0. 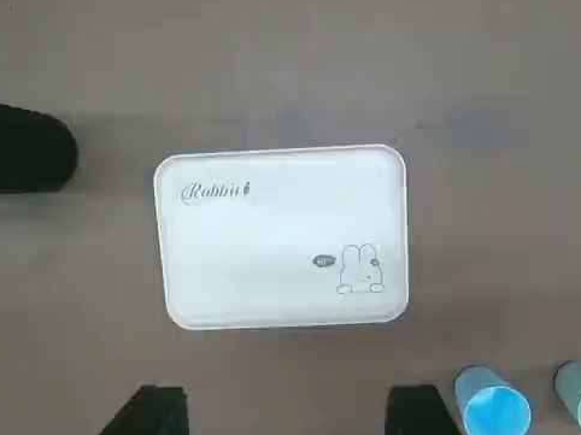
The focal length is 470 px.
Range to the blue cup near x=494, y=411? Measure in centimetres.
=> 51.8
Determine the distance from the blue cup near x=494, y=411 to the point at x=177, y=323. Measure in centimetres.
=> 40.7
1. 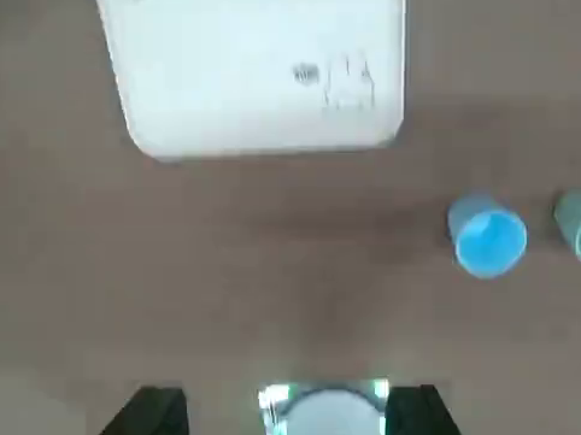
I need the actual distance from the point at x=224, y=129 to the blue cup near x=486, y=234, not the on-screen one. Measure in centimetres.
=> 31.9
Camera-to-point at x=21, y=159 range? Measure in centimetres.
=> 57.2
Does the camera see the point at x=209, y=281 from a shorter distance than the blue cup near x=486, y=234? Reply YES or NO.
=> NO
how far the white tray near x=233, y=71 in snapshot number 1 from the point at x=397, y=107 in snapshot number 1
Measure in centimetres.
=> 18.3
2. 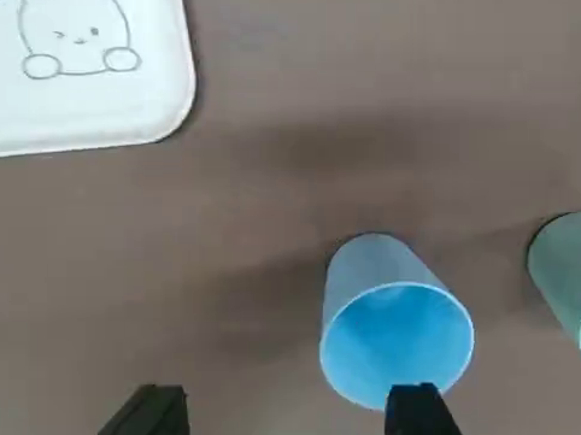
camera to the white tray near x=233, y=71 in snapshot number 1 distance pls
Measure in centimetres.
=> 51.9
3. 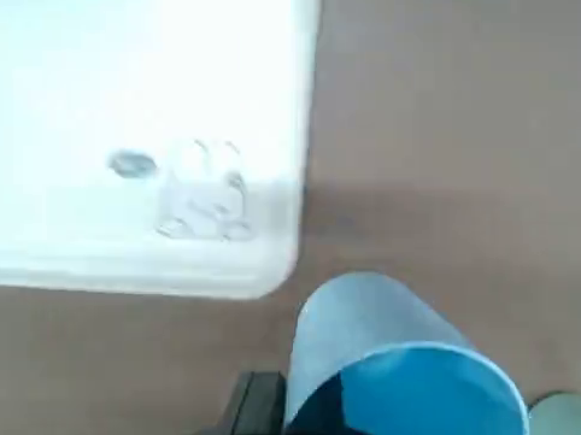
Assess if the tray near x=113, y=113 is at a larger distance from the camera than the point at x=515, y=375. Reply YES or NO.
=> NO
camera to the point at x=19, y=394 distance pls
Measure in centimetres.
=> 32.8
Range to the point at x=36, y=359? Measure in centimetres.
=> 32.3
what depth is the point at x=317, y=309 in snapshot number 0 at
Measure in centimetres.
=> 59.2
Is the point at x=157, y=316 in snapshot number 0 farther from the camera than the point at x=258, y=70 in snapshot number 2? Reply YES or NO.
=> YES
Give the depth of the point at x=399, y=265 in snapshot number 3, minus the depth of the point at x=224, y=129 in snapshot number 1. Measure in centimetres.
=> -22.9
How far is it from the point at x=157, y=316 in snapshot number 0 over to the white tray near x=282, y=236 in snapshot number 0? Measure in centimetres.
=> 19.6
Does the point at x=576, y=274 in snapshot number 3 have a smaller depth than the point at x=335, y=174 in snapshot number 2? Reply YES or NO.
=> NO
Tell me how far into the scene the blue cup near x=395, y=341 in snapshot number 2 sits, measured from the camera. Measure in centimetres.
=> 26.9
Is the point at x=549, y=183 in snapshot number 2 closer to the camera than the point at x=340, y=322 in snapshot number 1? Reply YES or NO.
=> YES
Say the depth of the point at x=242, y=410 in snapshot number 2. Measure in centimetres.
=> 33.7
